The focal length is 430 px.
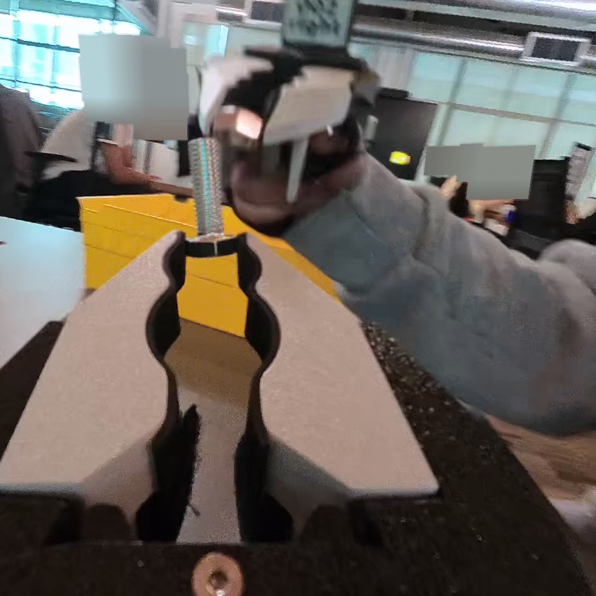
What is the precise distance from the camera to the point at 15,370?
72mm

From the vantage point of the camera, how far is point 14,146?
1.674m

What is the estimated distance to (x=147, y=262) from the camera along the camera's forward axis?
4.19 inches

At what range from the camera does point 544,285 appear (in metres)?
0.328

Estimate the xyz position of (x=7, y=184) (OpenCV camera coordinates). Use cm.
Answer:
(-130.4, -50.9, 169.0)

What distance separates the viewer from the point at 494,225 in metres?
3.698

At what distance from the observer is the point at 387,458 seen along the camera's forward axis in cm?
7.2

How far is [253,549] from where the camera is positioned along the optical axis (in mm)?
53

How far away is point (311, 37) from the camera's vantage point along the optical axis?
0.899 ft

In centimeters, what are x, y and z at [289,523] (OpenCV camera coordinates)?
(-0.8, 11.1, 22.3)

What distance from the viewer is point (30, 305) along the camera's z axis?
1.262 feet

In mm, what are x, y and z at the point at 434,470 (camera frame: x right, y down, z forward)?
(19, 26, 72)
